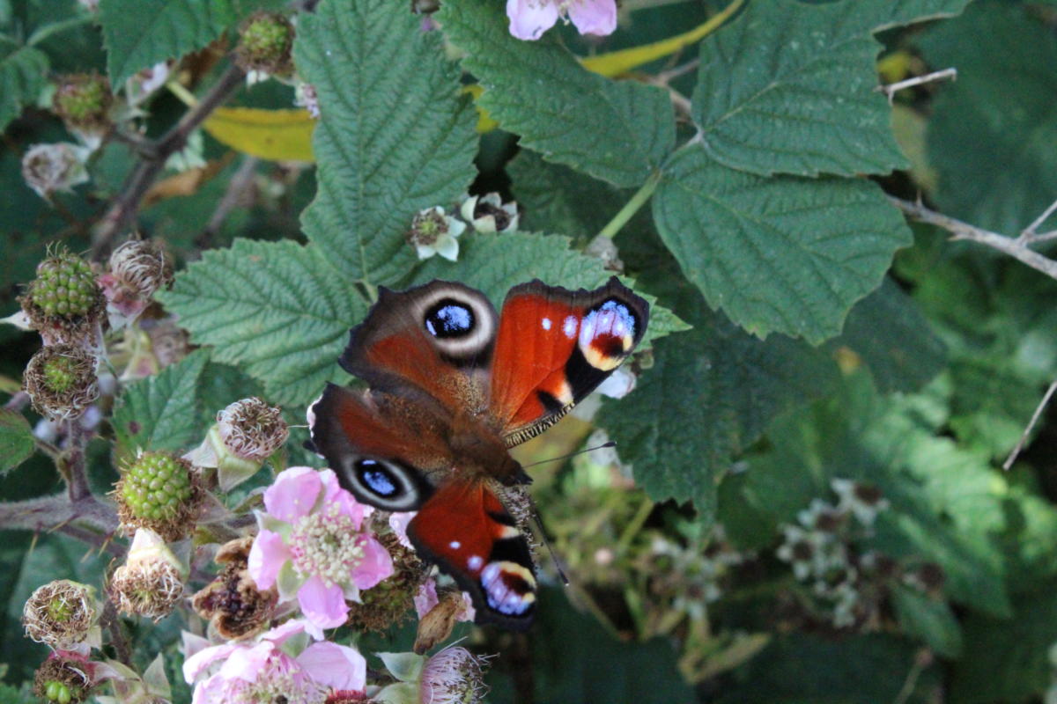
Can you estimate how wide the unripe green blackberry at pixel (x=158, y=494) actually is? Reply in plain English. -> The unripe green blackberry at pixel (x=158, y=494) measures 0.013 meters across.
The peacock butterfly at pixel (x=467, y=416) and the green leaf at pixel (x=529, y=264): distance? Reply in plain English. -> The actual distance between the peacock butterfly at pixel (x=467, y=416) and the green leaf at pixel (x=529, y=264) is close to 0.030 meters.
